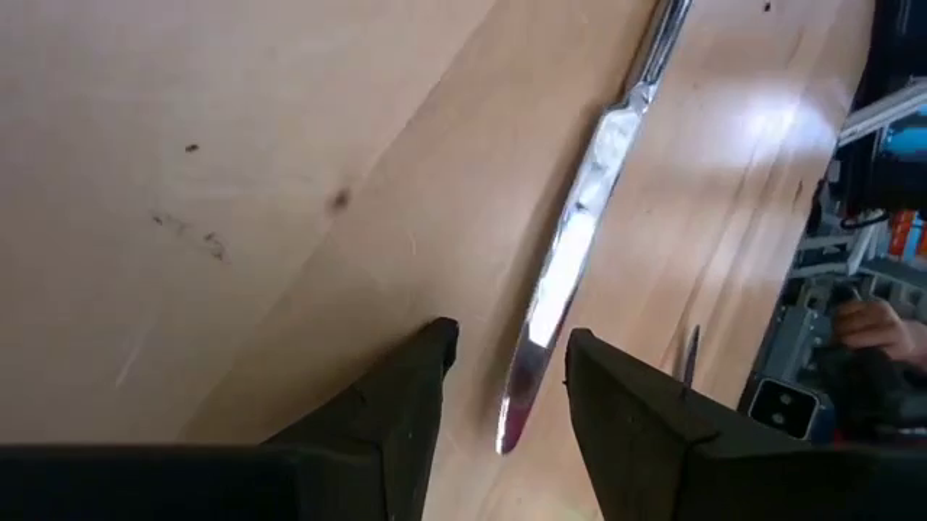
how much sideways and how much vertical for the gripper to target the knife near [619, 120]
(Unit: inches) right: 1.3 inches / up: 1.9 inches
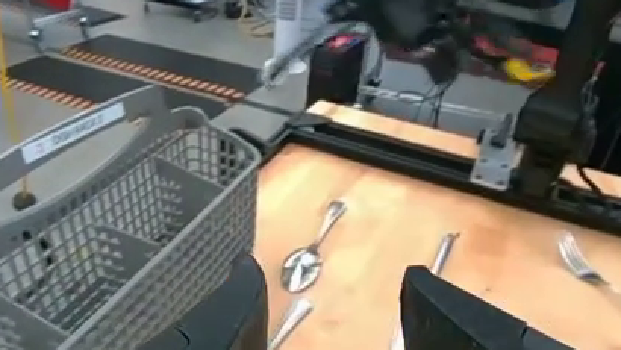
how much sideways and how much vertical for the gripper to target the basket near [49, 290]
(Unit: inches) left: 8.0 inches / down: 5.4 inches
